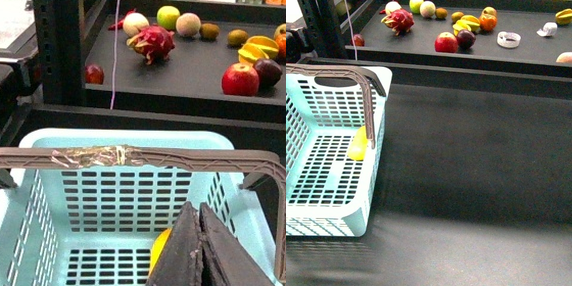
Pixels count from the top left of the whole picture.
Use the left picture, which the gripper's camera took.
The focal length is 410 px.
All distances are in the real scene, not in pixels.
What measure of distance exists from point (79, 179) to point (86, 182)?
0.013m

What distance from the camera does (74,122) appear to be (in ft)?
2.847

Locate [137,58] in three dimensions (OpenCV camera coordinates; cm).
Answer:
(-1.7, -25.9, 125.1)

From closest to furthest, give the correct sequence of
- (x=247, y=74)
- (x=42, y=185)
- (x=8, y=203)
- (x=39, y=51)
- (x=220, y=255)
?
(x=220, y=255)
(x=8, y=203)
(x=42, y=185)
(x=39, y=51)
(x=247, y=74)

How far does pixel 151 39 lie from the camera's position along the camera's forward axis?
118.0cm

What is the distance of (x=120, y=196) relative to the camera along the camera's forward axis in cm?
63.0

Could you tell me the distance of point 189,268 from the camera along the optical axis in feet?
0.247

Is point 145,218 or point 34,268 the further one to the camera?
point 145,218

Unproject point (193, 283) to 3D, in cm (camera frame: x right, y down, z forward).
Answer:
(0.9, 2.5, 7.3)

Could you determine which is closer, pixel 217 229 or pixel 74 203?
pixel 217 229

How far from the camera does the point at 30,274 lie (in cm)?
48.9

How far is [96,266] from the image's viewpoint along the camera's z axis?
62.5 centimetres

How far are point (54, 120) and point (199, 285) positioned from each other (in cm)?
81.8

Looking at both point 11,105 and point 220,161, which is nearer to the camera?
point 220,161

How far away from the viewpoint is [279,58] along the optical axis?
1286mm

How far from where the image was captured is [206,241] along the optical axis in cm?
8.3

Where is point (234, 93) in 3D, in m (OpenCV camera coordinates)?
(0.237, -0.128, 1.050)

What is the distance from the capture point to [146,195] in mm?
629

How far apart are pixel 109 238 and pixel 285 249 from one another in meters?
0.355

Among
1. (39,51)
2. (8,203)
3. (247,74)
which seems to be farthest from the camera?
(247,74)

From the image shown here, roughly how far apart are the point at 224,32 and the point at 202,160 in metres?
1.217

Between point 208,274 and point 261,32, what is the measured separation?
1507mm
